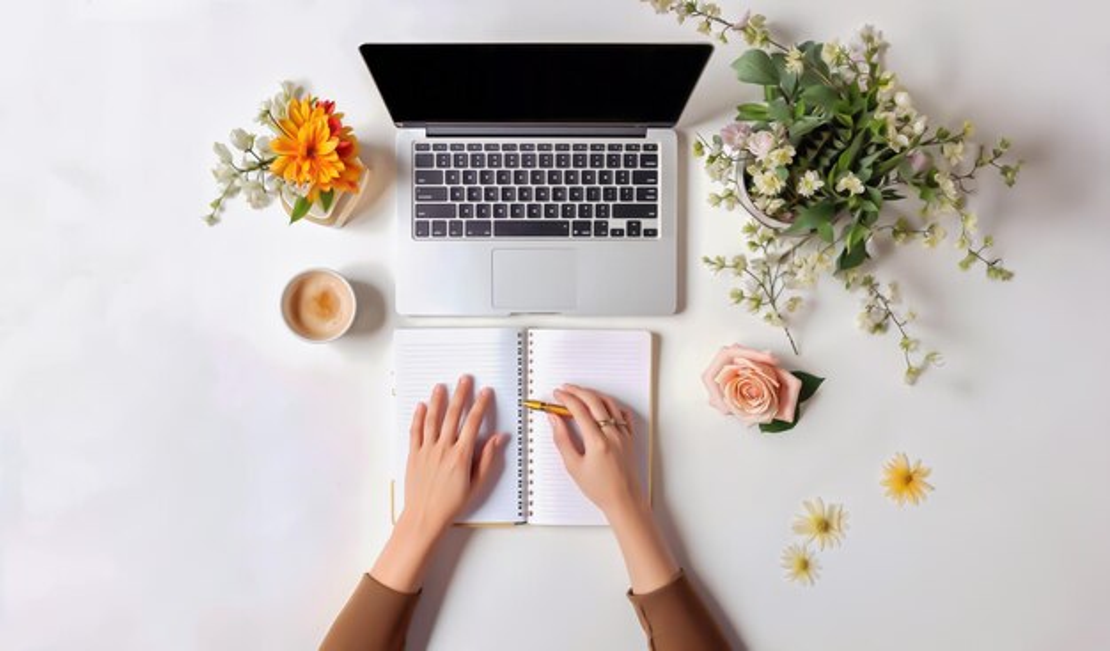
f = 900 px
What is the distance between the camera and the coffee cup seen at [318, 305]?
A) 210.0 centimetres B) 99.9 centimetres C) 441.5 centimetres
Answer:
B
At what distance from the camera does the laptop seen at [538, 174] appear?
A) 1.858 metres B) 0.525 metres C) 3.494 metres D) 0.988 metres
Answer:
D
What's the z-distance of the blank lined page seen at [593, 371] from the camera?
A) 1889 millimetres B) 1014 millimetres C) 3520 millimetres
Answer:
B
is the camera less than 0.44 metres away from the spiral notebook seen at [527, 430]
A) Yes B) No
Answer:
B
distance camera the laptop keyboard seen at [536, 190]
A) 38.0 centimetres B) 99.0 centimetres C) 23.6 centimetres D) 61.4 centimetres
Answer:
B
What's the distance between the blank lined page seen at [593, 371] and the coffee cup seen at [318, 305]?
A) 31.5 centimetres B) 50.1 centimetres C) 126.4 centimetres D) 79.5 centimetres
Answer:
A
